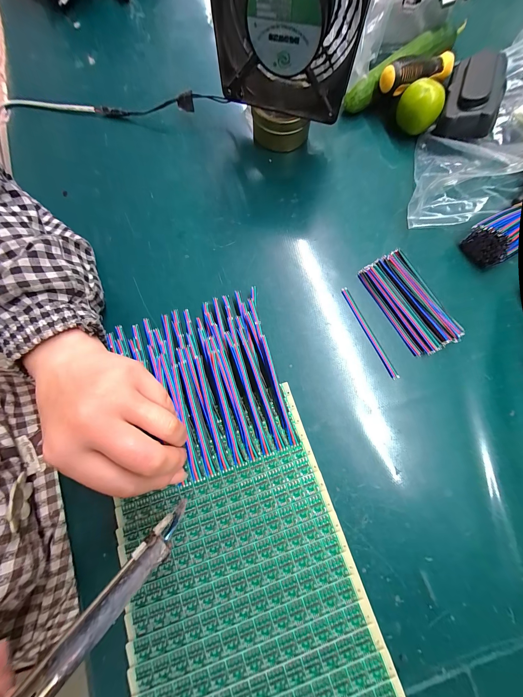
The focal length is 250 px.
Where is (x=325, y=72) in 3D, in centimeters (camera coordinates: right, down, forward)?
(6.4, -27.7, 24.7)

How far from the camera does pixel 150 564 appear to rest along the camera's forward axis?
0.150 metres

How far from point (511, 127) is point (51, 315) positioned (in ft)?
1.525

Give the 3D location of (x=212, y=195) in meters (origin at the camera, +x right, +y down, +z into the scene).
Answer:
(-0.054, -0.169, 0.272)

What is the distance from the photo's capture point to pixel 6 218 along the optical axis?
198 mm

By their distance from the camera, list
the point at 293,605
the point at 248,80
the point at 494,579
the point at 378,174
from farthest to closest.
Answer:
the point at 378,174 → the point at 248,80 → the point at 494,579 → the point at 293,605

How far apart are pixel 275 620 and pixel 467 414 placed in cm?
22.0

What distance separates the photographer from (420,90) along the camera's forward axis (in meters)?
0.248

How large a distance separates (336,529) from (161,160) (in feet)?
1.338

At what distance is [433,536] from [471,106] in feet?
1.311

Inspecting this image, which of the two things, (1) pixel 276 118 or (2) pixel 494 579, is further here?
(1) pixel 276 118

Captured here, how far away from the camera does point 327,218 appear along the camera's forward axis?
0.862ft

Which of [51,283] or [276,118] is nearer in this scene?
[51,283]

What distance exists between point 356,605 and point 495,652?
124 mm

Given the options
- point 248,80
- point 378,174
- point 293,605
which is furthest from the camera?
point 378,174

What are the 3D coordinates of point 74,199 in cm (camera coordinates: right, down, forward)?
(-20.4, -16.3, 26.8)

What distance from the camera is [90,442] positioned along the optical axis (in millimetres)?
141

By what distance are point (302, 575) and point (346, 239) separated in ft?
0.968

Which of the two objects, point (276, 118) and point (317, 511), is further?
point (276, 118)

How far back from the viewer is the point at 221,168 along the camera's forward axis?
282 mm

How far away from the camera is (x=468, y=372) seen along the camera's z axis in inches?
8.87

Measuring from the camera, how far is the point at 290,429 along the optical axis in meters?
0.211

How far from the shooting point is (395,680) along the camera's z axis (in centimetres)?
15.4
